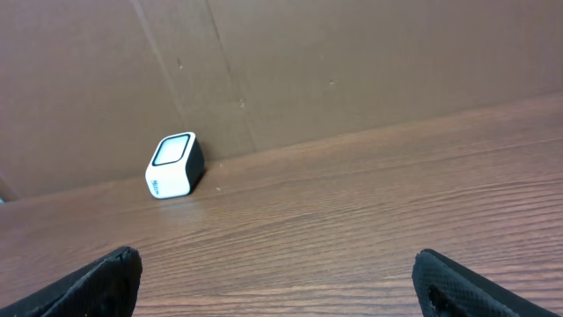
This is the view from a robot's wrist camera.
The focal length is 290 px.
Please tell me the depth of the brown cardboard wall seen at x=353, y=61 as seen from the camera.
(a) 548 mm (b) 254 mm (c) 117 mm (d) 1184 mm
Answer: a
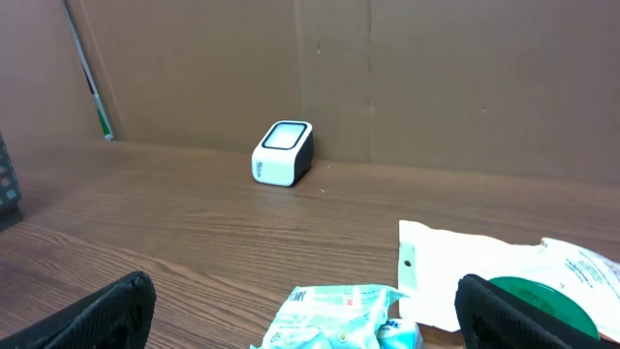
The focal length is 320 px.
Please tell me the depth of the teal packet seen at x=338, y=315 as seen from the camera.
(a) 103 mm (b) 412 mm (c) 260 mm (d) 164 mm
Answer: c
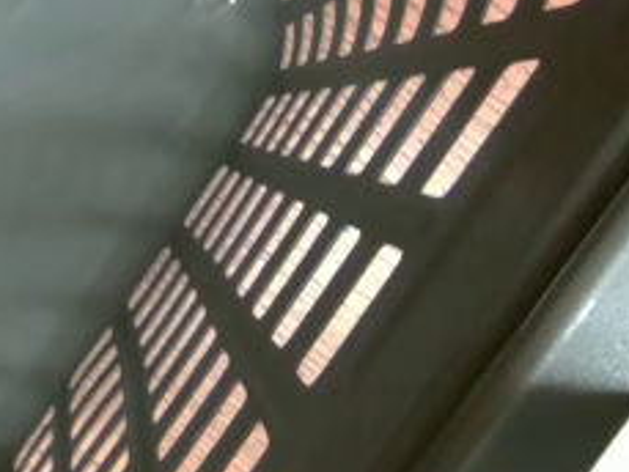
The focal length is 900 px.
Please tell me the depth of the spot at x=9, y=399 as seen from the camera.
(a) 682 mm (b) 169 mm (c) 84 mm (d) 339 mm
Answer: d
